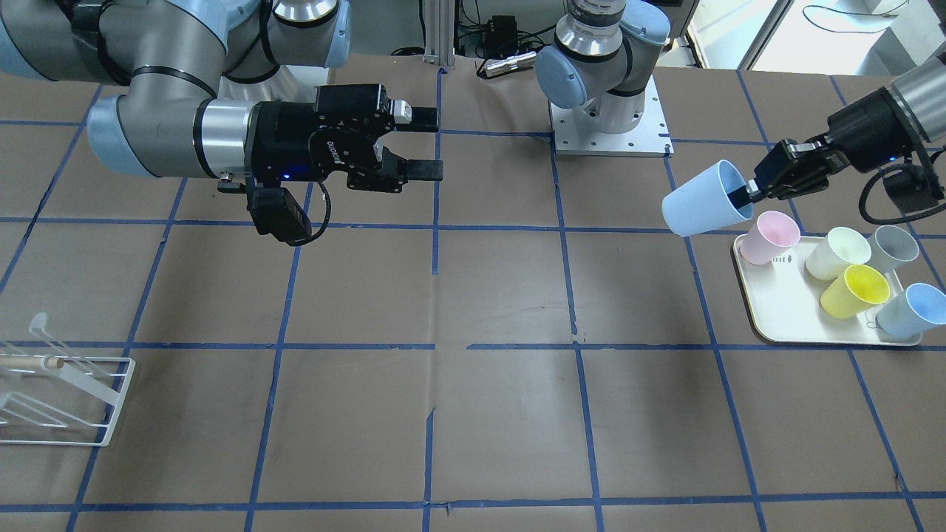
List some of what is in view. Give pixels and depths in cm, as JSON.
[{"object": "cream white cup", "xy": [830, 256], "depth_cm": 89.4}, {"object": "pink cup", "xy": [773, 233], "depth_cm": 94.3}, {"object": "white wire cup rack", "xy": [53, 393], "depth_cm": 78.2}, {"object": "cream plastic tray", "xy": [783, 298], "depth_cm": 92.7}, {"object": "grey cup", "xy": [890, 247], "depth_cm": 93.1}, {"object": "yellow cup", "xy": [860, 287], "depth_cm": 89.2}]
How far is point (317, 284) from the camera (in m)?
0.901
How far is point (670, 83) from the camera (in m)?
1.205
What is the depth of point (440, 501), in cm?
73.6
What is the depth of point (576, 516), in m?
0.738
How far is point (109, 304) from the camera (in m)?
0.863
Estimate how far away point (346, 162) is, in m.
0.513
